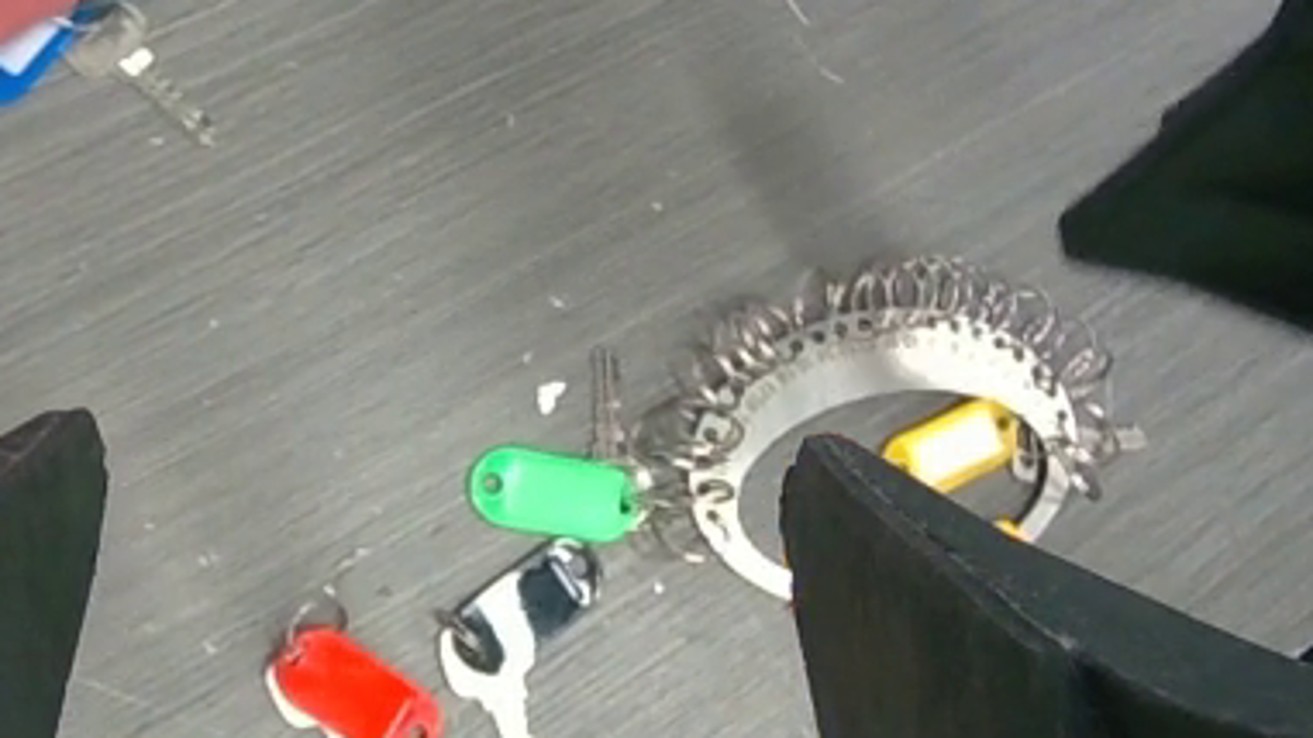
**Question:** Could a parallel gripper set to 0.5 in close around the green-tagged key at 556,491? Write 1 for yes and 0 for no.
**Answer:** 0

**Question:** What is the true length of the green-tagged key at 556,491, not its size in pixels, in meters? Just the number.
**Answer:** 0.052

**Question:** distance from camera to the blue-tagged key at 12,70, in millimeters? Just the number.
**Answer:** 360

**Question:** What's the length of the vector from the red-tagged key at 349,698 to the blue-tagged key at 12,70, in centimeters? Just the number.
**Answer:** 18.9

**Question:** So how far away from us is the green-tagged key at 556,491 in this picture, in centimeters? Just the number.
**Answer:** 37.8

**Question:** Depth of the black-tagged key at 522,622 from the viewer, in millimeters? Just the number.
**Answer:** 370

